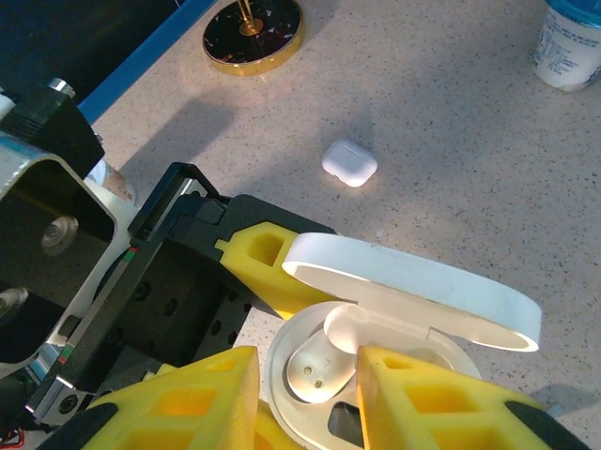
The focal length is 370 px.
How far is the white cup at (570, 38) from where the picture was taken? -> 356 mm
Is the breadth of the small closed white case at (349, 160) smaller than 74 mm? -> yes
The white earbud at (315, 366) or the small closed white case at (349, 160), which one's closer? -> the white earbud
